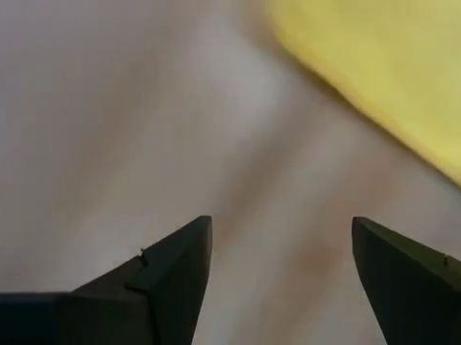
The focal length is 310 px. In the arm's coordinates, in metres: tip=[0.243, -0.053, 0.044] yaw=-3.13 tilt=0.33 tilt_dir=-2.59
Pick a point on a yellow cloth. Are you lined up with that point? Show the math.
Yellow cloth: pixel (442, 66)
Where the gripper would land: (248, 197)
Gap right in the image ≈ 0.105 m
Gap up in the image ≈ 0.065 m
Image right, in the arm's axes = (cos(yaw), sin(yaw)) = (cos(-3.13), sin(-3.13)) = (-1.000, -0.012)
Image up, in the arm's axes = (-sin(yaw), cos(yaw)) = (0.012, -1.000)
Move = gap right · image right + gap up · image up = 0.105 · (-1.000, -0.012) + 0.065 · (0.012, -1.000) = (-0.104, -0.066) m
New position = tip + move = (0.243, -0.053) + (-0.104, -0.066) = (0.139, -0.119) m
Distance to move = √((-0.104)² + (-0.066)²) = 0.123 m
Lined up (within 0.02 m)? 0.123 ≥ 0.02, so no
